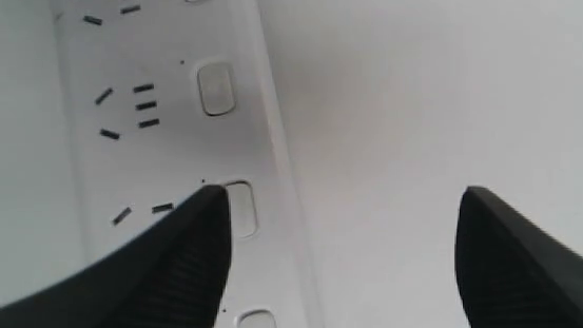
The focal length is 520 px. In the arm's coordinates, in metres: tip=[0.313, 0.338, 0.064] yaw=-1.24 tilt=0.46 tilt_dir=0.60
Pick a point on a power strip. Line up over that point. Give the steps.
Power strip: at (172, 105)
Going straight down, the gripper lands at: (363, 212)
Offset right in the image ≈ -0.066 m
Offset up in the image ≈ 0.039 m
Image right, in the arm's axes = (cos(yaw), sin(yaw)) = (cos(-1.24), sin(-1.24)) = (0.325, -0.946)
Image up, in the arm's axes = (-sin(yaw), cos(yaw)) = (0.946, 0.325)
Move = offset right * image right + offset up * image up = -0.066 * (0.325, -0.946) + 0.039 * (0.946, 0.325) = (0.015, 0.075) m
New position = tip + move = (0.313, 0.338) + (0.015, 0.075) = (0.328, 0.413) m
Length of the move = sqrt(0.015^2 + 0.075^2) = 0.076 m
Already lined up (within 0.02 m)? 0.076 >= 0.02, so no
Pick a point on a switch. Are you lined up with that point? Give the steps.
Switch: at (216, 92)
Going straight down, the gripper lands at: (363, 212)
Offset right in the image ≈ -0.051 m
Offset up in the image ≈ 0.044 m
Image right, in the arm's axes = (cos(yaw), sin(yaw)) = (cos(-1.24), sin(-1.24)) = (0.325, -0.946)
Image up, in the arm's axes = (-sin(yaw), cos(yaw)) = (0.946, 0.325)
Move = offset right * image right + offset up * image up = -0.051 * (0.325, -0.946) + 0.044 * (0.946, 0.325) = (0.025, 0.063) m
New position = tip + move = (0.313, 0.338) + (0.025, 0.063) = (0.338, 0.401) m
Length of the move = sqrt(0.025^2 + 0.063^2) = 0.068 m
Lined up (within 0.02 m)? 0.068 >= 0.02, so no
